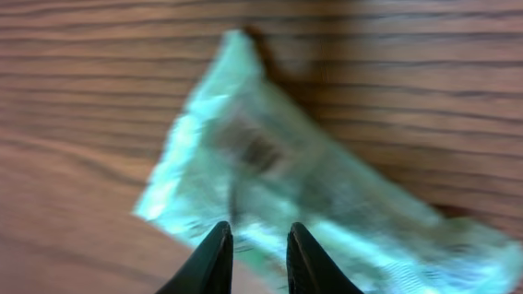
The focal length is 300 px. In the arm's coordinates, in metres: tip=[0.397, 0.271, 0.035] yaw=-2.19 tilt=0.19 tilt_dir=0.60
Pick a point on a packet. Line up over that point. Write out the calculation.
Packet: pixel (254, 171)
Going straight down, the gripper lands at: (270, 194)
Gap right in the picture ≈ -0.006 m
Gap up in the picture ≈ 0.009 m
Picture right, in the arm's axes = (cos(yaw), sin(yaw)) = (cos(-2.19), sin(-2.19)) = (-0.580, -0.814)
Picture up, in the arm's axes = (-sin(yaw), cos(yaw)) = (0.814, -0.580)
Move = gap right · picture right + gap up · picture up = -0.006 · (-0.580, -0.814) + 0.009 · (0.814, -0.580) = (0.011, 0.000) m
New position = tip + move = (0.397, 0.271) + (0.011, 0.000) = (0.408, 0.271) m
Length of the move = √(0.011² + 0.000²) = 0.011 m
Lined up already (within 0.02 m)? 0.011 < 0.02, so yes
